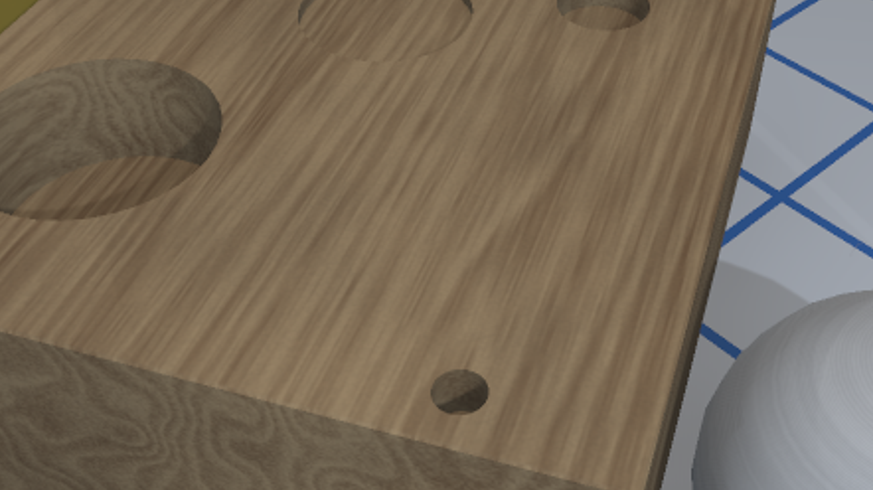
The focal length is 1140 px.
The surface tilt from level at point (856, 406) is 24°.
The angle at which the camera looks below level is 44°.
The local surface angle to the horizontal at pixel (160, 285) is 0°.
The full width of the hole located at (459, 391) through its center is 0.9 centimeters.
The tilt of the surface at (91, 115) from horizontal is 90°.
